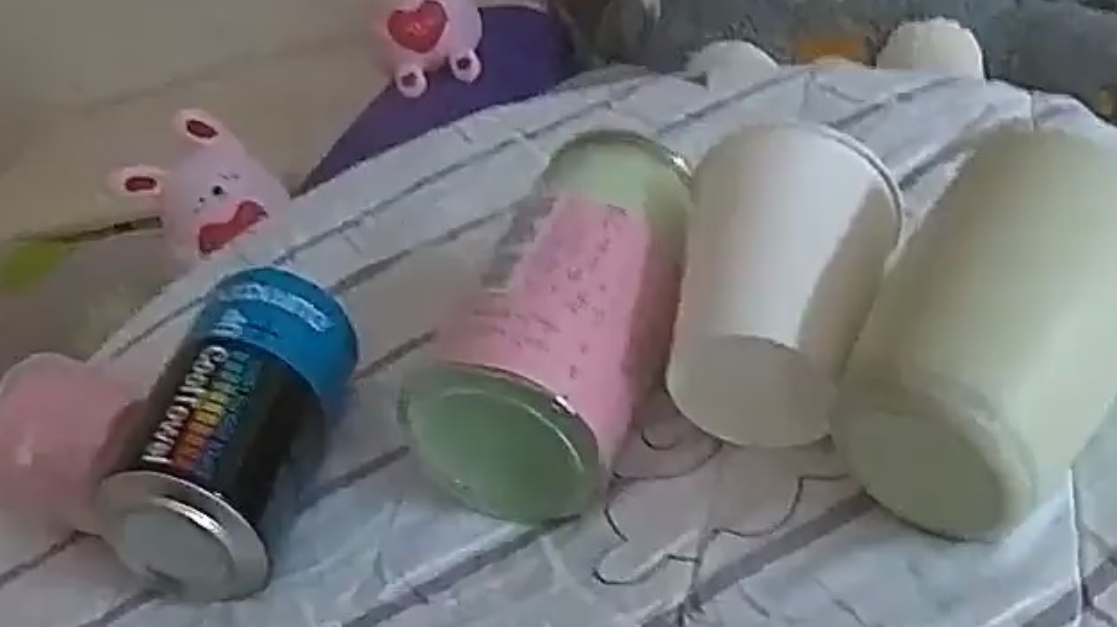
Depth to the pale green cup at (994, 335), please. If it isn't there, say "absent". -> 26.6 cm.
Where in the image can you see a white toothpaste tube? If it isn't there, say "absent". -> absent
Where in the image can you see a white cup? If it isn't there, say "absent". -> (777, 289)
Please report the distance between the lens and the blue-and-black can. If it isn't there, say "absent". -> 33.4 cm.
